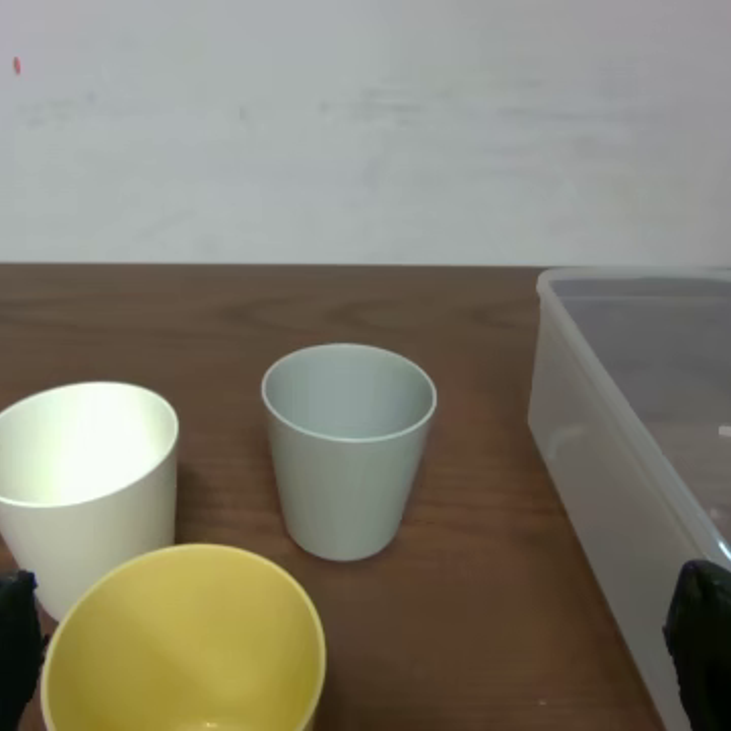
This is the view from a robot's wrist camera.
If we want the white cup at pixel x=74, y=455 and the yellow cup at pixel x=185, y=648 less likely to touch, which way should the yellow cup at pixel x=185, y=648 be nudged sideways in the picture, right or left? -> right
If you widened the canvas to add room next to the yellow cup at pixel x=185, y=648 on the side away from the white cup at pixel x=74, y=455, which edge would you extend, right or left? -> right
